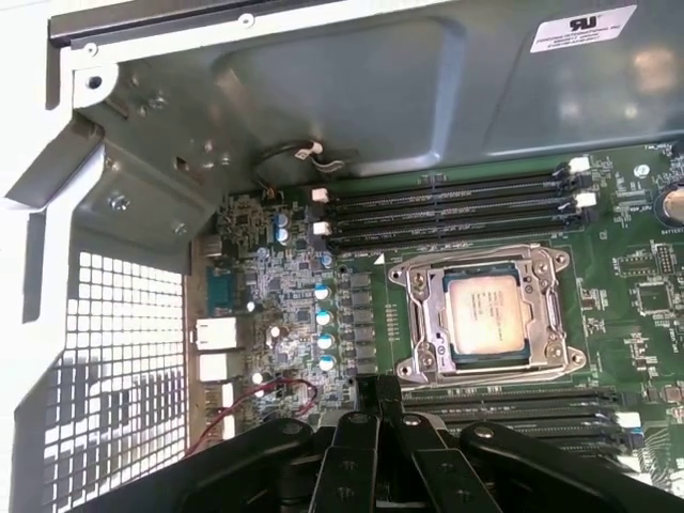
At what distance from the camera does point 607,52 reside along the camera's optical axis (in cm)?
15.9

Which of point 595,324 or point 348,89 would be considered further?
point 595,324

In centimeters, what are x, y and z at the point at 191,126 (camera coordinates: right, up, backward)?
(-6.7, 6.0, -18.6)

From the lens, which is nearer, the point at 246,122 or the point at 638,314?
the point at 246,122

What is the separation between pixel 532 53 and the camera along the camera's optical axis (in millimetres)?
156

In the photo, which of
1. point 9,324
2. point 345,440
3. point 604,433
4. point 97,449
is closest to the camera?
point 345,440

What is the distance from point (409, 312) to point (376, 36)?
0.489ft

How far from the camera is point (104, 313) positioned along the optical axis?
0.17 m

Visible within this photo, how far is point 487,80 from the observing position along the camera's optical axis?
17.1cm

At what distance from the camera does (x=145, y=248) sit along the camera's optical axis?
0.653 feet

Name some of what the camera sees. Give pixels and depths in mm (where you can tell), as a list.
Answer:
- perforated wall [118, 364]: 176 mm
- cpu [485, 312]: 234 mm
- red wire [285, 381]

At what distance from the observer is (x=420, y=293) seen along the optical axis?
0.804ft

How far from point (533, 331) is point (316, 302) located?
0.12 metres

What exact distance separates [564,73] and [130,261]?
0.20 metres

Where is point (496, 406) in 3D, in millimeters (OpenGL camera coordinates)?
(84, -80, -230)

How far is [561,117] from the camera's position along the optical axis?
0.21m

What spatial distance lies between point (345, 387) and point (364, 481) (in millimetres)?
166

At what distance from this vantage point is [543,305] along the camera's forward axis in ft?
0.76
